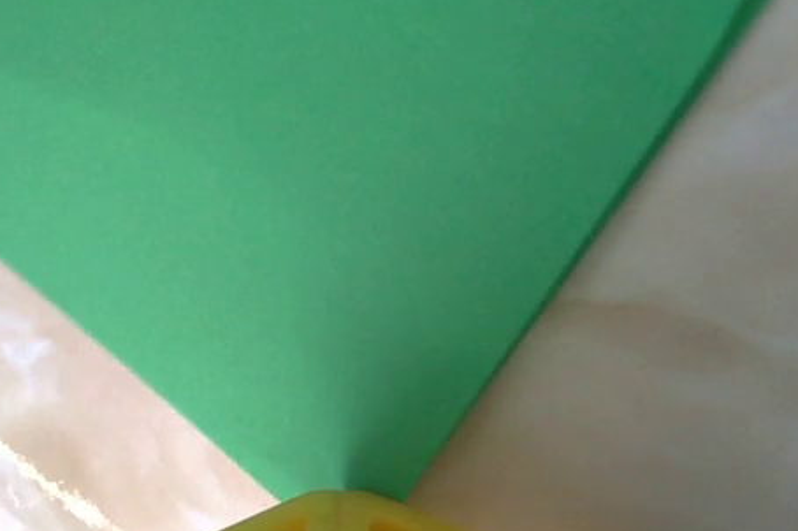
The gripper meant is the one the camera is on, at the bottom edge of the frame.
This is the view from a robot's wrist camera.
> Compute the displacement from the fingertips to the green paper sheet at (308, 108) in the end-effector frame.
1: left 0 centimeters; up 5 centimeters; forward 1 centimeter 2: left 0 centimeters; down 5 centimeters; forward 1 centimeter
1
